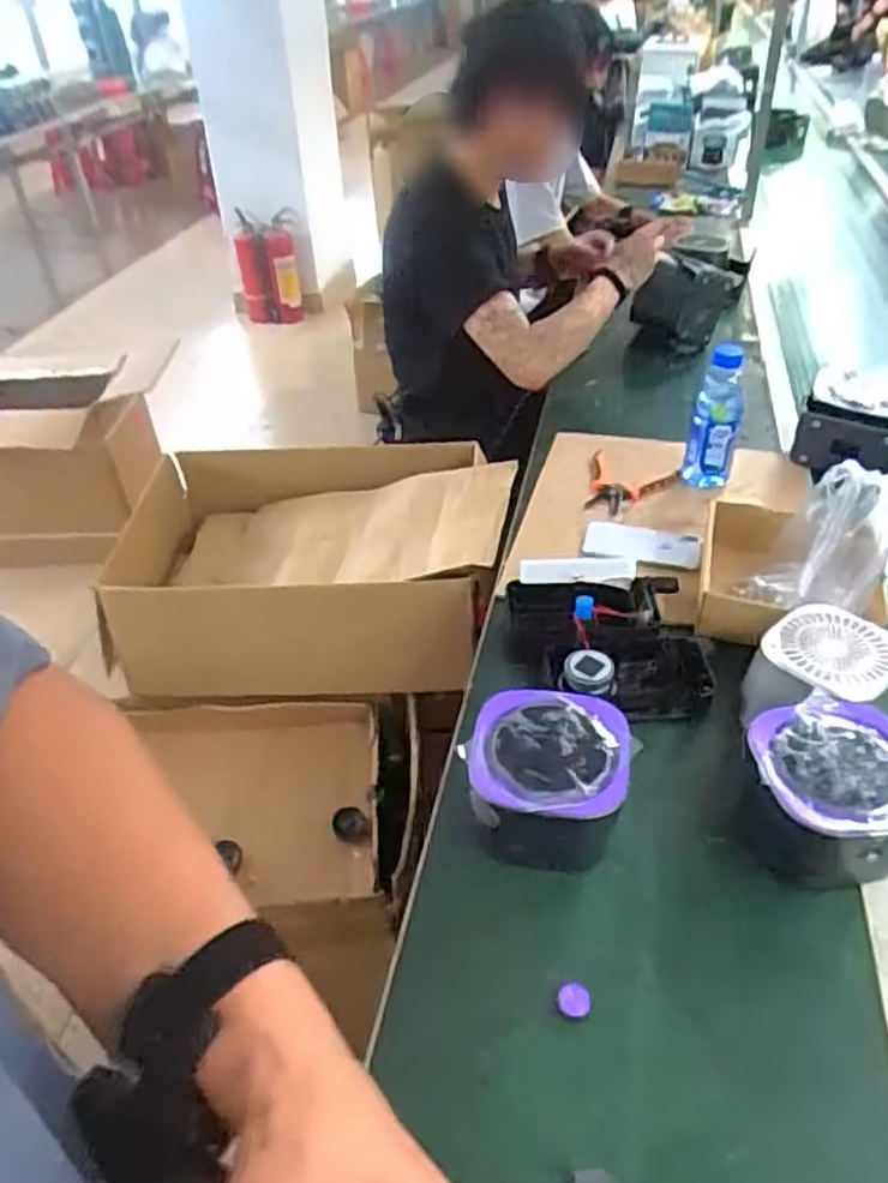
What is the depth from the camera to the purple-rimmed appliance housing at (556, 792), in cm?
78.0
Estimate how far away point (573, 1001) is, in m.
0.67
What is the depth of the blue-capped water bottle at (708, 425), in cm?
119.4
